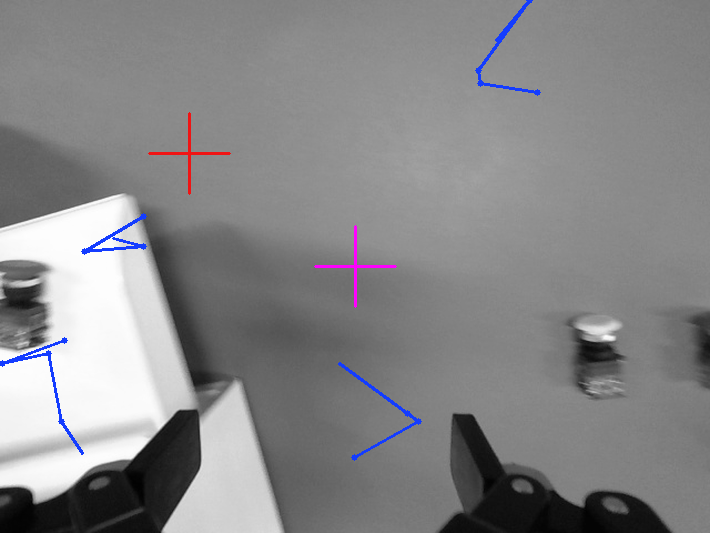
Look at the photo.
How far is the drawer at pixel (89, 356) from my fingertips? 36.1cm
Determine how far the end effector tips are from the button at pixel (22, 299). 37.9cm
